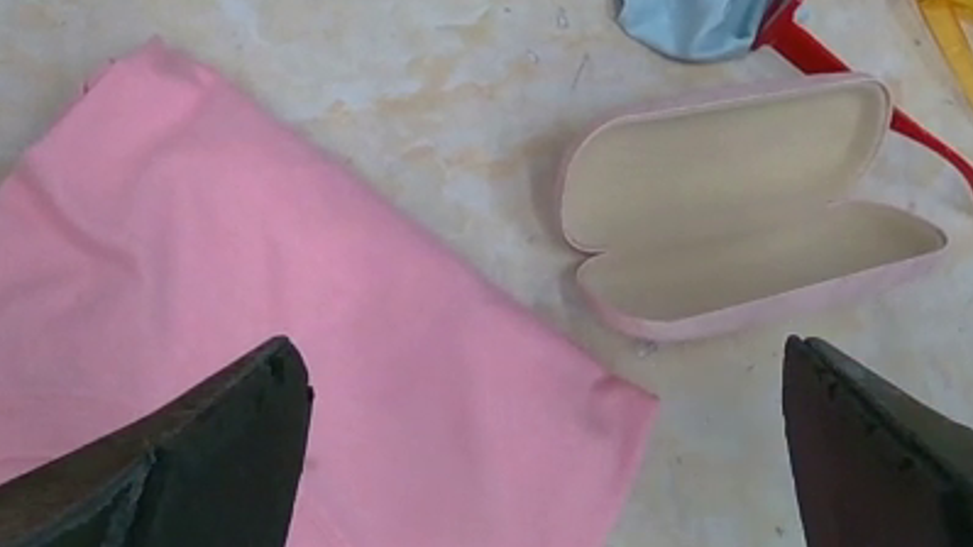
Input: L/R offset to the small light blue cloth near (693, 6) from the tips (inches)?
Output: 2.5 to the right
Input: Does the pink shirt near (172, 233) lie left or right of the jaws?
Output: left
Input: How much reach is still needed along the approach axis to get level with the pink shirt (inches)? Leave out the unit.
Output: 4.4
Input: how far left-right is the pink case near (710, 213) relative to the hand
Answer in inches.
Output: 2.7 to the right
